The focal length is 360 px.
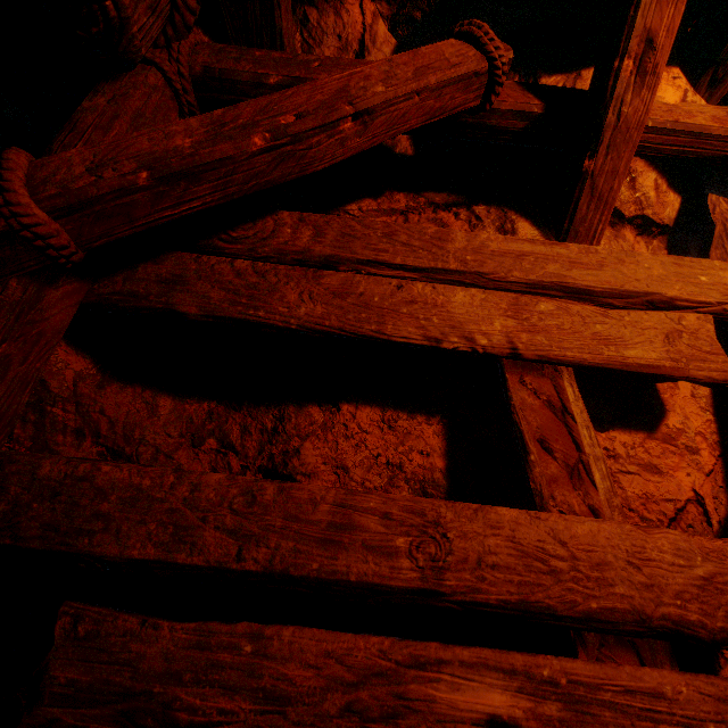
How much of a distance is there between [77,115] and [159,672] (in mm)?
1643

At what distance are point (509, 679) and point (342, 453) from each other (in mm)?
742

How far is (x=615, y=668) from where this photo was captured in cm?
82

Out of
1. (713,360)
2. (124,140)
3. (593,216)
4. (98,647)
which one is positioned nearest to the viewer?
(98,647)

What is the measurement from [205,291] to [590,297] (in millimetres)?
1331

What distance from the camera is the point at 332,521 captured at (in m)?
0.90

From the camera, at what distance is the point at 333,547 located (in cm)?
87

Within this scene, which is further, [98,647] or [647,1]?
[647,1]

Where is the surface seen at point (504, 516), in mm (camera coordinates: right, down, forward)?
(359, 391, 931)

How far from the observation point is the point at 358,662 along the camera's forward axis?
2.60ft

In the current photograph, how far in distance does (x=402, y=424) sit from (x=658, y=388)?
0.99 metres

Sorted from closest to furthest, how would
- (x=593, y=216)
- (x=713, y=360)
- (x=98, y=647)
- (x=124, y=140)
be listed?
(x=98, y=647) → (x=124, y=140) → (x=713, y=360) → (x=593, y=216)

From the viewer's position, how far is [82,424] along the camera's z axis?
1.28 m

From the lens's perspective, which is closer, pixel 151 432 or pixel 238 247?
pixel 238 247

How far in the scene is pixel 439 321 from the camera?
46.6 inches

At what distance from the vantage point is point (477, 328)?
1.18 meters

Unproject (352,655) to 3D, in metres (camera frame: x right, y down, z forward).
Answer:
(-0.03, 0.64, 0.80)

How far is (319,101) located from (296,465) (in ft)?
3.88

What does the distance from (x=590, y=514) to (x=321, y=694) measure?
2.70ft

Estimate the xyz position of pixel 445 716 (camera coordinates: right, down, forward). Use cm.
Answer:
(17, 74, 76)

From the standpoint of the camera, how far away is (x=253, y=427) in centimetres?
140

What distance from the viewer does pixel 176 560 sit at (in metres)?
0.84
